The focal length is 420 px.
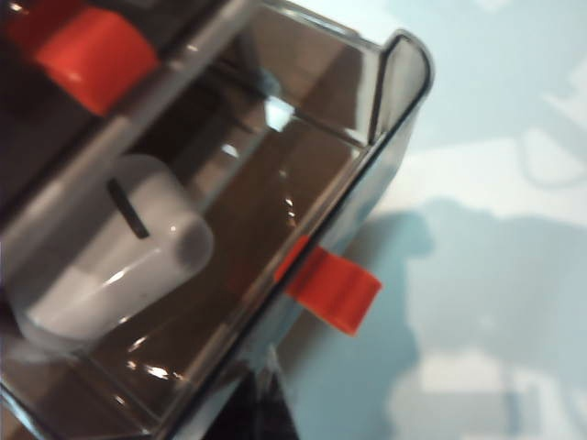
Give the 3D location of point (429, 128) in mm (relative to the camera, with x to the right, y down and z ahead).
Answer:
(83, -60, 270)

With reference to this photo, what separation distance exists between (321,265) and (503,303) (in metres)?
0.16

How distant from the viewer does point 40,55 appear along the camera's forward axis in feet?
0.26

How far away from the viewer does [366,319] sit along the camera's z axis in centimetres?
22.2

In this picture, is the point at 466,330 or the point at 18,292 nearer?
the point at 18,292

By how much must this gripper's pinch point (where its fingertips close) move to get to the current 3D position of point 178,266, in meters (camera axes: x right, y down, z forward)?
(-0.027, -0.024, 0.029)

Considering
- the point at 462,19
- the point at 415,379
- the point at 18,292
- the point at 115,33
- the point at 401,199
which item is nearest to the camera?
the point at 115,33

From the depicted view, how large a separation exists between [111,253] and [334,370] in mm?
135

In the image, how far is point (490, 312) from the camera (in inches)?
8.63

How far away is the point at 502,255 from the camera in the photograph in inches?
9.12

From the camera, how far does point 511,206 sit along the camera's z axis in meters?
0.24

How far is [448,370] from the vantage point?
0.21m

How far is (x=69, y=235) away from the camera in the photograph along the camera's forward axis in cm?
12.0

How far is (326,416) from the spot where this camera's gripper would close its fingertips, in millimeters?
126

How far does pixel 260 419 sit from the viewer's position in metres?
0.08

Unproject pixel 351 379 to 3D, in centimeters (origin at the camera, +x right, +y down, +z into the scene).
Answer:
(2.5, 8.0, 21.0)

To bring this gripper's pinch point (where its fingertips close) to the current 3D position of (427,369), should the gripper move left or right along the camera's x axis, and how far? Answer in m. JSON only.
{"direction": "right", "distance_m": 0.073}

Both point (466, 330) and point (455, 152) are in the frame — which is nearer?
point (466, 330)

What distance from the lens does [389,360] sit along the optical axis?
0.21 metres

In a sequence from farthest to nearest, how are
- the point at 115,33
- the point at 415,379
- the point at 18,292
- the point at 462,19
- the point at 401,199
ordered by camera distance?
the point at 462,19, the point at 401,199, the point at 415,379, the point at 18,292, the point at 115,33

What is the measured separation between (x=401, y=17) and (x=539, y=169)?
152mm

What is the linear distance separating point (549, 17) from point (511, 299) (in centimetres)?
21.8

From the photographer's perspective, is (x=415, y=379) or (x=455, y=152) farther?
(x=455, y=152)

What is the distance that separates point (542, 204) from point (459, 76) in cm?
10.4

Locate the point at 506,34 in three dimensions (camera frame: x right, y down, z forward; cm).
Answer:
(14.7, -13.4, 30.0)

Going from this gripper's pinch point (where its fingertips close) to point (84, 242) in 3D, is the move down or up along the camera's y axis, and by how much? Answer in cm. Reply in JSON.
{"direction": "up", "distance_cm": 3.2}

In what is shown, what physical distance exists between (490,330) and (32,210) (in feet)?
0.68
